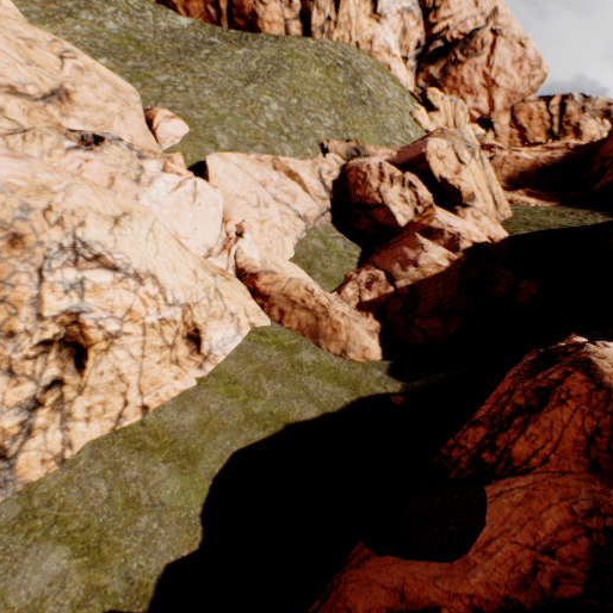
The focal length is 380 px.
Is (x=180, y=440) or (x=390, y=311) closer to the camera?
(x=180, y=440)

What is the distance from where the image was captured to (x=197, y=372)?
48.1 ft

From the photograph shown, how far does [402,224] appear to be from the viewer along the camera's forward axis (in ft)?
78.0

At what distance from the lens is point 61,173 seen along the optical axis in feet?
39.1

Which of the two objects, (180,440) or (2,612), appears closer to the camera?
(2,612)

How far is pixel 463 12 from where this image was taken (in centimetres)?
5344

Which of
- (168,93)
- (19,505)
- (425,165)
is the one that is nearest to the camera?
(19,505)

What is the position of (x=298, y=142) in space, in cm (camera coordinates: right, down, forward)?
(-60, -1270, 2920)

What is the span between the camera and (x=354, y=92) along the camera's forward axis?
3888 cm

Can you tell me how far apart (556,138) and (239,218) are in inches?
2391

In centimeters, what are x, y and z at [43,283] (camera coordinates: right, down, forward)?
(-672, -61, 987)

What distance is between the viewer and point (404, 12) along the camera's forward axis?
52.2 m

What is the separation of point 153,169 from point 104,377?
9752 mm

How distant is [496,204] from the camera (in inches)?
1164

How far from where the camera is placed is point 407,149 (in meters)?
28.3

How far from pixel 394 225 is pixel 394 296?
6.51 m

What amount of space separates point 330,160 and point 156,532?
23980 mm

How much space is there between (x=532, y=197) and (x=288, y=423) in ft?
111

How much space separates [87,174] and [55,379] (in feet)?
26.9

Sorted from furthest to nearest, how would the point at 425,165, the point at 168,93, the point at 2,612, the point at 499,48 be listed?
the point at 499,48 → the point at 168,93 → the point at 425,165 → the point at 2,612

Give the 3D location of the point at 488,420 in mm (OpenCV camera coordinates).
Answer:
(4811, 3003, 10086)

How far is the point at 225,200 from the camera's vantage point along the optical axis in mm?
20678
